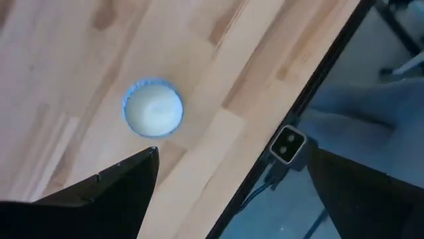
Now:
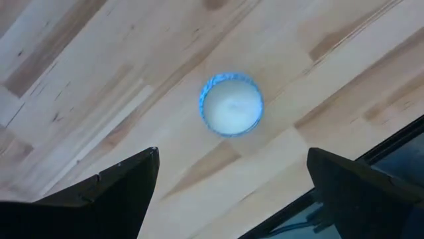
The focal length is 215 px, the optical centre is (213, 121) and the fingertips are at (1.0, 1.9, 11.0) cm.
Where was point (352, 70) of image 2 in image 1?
[251, 43]
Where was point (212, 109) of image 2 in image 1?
[137, 118]
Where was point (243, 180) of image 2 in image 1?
[198, 170]
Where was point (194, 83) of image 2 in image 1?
[115, 101]
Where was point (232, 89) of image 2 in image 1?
[148, 95]
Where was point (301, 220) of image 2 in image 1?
[261, 184]
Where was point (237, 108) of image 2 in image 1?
[160, 109]
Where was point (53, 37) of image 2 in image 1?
out of view
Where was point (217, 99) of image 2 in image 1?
[138, 109]
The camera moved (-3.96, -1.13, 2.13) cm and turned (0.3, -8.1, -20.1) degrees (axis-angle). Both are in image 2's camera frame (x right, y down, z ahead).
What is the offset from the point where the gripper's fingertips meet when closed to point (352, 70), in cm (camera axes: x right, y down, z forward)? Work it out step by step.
In image 1: (251, 43)
Lens distortion: small
Without the rotation = (251, 43) rotated by (-0.3, 8.1, 20.1) degrees = (308, 65)
Disparity in x = 308 − 352 = -44 px
Pixels from centre = 308 − 213 = 95 px
Depth = (focal length × move right − pixels from centre × move ahead) ÷ disparity = (215 × (-3.96) − 95 × 2.13) ÷ (-44) = (-851.4 − 202.35) ÷ (-44) = -1053.75 ÷ (-44) = 23.9 cm
Right of the camera ≈ 15.7 cm
Down from the camera ≈ -5.7 cm
Offset = (right, down, depth) − fingertips = (15.7, -5.7, 23.9) − (1.0, 1.9, 11.0) = (14.7, -7.6, 12.9) cm
If I closed now, would that point be between the fingertips? no
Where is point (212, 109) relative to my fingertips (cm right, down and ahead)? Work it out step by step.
In image 1: (137, 118)
Lens distortion: small
Without the rotation = (137, 118) rotated by (-0.3, 8.1, 20.1) degrees = (174, 99)
Disparity in x = 174 − 212 = -38 px
Pixels from centre = 174 − 213 = -39 px
Depth = (focal length × move right − pixels from centre × move ahead) ÷ disparity = (215 × (-3.96) − (-39) × 2.13) ÷ (-38) = (-851.4 − (-83.07)) ÷ (-38) = -768.33 ÷ (-38) = 20.2 cm
Right of the camera = (x − centre x) × depth ÷ focal length = (212 − 213) × 20.2 ÷ 215 = -0.1 cm
Down from the camera = (y − centre y) × depth ÷ focal length = (109 − 121) × 20.2 ÷ 215 = -1.1 cm
Offset = (right, down, depth) − fingertips = (-0.1, -1.1, 20.2) − (1.0, 1.9, 11.0) = (-1.1, -3.0, 9.2) cm
If I closed now, would that point be between the fingertips? no
